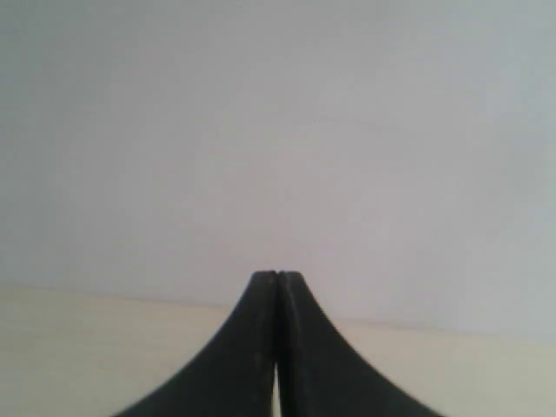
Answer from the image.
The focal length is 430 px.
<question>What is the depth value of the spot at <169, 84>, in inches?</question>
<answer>22.2 in</answer>
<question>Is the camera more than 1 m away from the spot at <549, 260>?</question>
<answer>no</answer>
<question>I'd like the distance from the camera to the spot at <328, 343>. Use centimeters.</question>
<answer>8.1 cm</answer>
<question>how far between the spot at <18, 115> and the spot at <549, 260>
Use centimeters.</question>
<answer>83.1 cm</answer>
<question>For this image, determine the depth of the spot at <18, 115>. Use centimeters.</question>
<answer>56.7 cm</answer>
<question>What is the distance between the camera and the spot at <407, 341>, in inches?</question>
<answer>27.8 in</answer>
